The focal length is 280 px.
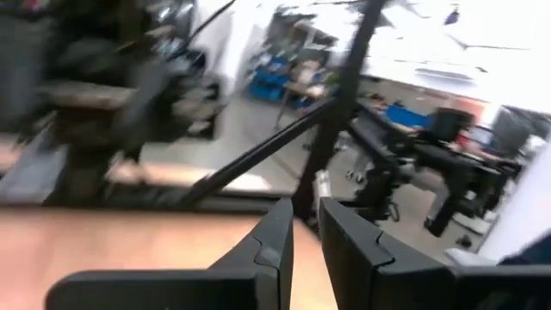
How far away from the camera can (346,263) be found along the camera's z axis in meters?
0.075

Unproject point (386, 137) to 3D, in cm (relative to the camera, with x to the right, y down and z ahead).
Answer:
(26.6, -5.0, 68.3)

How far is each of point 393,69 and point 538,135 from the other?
2022mm

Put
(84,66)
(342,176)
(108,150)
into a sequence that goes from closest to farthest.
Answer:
(84,66)
(108,150)
(342,176)

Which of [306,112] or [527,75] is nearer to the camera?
[306,112]

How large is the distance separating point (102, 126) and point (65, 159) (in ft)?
0.650

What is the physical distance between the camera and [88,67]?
0.181m

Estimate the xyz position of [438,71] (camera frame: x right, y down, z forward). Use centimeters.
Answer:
(237.5, -126.5, 407.9)

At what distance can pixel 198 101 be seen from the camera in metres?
0.218

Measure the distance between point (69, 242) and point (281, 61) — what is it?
4763 mm

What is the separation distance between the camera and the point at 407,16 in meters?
4.158

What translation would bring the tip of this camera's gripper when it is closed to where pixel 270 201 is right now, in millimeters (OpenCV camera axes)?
(-24, 66, 428)

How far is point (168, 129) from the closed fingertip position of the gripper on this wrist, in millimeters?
142

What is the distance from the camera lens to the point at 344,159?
12.467 feet

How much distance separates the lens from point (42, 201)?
337mm

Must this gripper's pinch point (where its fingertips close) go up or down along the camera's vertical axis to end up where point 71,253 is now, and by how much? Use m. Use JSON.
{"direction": "down", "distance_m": 0.083}

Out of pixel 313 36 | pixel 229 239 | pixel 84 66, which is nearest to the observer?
pixel 84 66

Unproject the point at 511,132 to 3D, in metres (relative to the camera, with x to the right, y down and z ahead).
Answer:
(2.919, -0.317, 3.436)

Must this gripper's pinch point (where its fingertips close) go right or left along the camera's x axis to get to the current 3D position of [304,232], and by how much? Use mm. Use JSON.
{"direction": "right", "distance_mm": 38}

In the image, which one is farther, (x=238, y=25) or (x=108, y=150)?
(x=238, y=25)

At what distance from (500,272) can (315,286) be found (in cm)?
37.7

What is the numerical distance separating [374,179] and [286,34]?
4503 millimetres

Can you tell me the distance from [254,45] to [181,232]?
4.892m

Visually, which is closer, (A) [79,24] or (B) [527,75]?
(A) [79,24]

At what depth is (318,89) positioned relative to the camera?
4.651 meters

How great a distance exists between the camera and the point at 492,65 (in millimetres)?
3728

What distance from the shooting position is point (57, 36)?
17.4 cm
